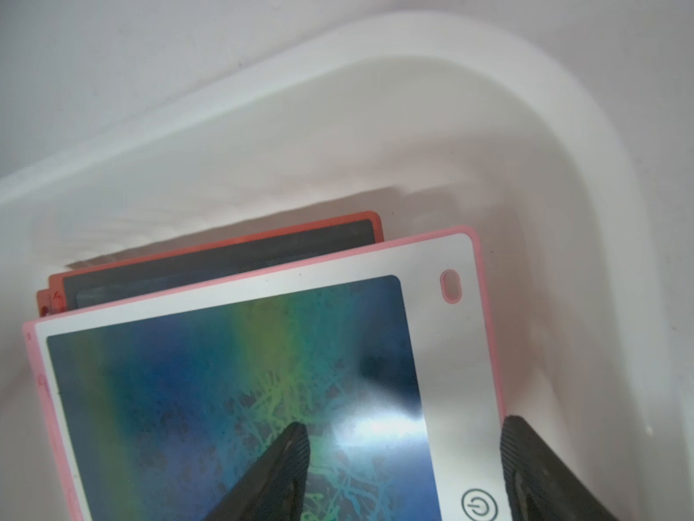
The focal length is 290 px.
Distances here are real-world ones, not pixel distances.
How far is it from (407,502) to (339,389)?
0.162 ft

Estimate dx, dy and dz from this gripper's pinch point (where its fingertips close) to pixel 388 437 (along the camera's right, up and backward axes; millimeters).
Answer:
(8, -14, -21)

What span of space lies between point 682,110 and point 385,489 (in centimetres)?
17.7

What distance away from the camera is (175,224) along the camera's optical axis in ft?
0.591

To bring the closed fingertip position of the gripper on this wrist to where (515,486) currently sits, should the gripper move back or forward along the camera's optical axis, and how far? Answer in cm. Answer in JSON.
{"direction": "back", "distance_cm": 3.7}

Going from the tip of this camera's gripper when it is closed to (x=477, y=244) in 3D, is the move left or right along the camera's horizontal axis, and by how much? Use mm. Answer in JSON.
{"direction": "right", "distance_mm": 36}

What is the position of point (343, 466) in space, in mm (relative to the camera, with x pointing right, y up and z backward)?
(-1, -82, -123)

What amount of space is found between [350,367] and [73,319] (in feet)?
0.516

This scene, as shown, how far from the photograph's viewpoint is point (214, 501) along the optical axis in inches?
2.81

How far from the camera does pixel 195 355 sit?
0.147 meters

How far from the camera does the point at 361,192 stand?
0.456 feet

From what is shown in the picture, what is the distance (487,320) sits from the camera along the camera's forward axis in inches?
3.86

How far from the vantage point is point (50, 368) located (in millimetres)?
180

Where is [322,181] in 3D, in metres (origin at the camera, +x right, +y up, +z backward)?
(-0.011, 0.036, -0.146)

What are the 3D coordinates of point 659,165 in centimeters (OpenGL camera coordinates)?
(11.8, 3.3, -10.0)

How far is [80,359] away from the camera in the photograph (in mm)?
172

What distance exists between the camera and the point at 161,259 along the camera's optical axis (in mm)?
165

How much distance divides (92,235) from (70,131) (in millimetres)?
71

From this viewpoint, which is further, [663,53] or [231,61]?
[231,61]

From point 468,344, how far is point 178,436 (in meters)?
0.152

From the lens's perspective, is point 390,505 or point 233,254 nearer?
point 390,505

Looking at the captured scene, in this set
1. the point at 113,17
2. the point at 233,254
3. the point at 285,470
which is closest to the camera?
the point at 285,470

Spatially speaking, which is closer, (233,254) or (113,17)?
(233,254)

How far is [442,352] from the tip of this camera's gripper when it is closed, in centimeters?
3.5

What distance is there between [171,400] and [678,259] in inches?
9.07

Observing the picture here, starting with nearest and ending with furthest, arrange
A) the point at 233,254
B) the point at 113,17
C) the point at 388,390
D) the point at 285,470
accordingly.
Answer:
the point at 285,470 < the point at 388,390 < the point at 233,254 < the point at 113,17

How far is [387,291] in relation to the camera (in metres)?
0.109
